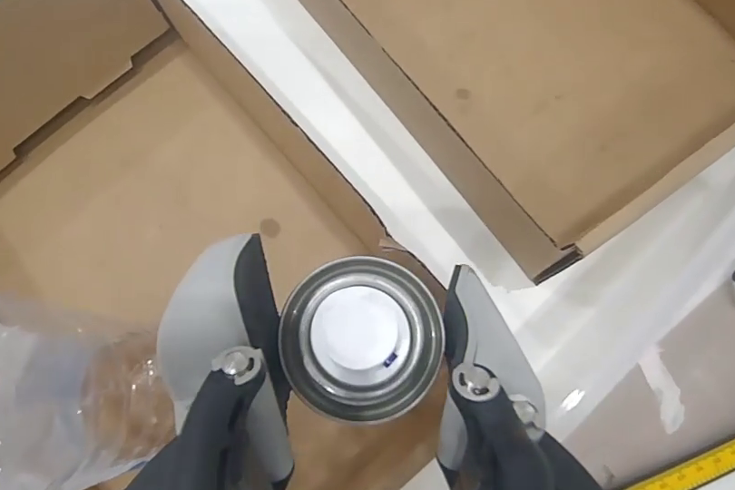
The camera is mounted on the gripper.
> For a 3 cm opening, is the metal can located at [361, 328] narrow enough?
no
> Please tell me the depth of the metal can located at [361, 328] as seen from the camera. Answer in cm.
~11.5 cm
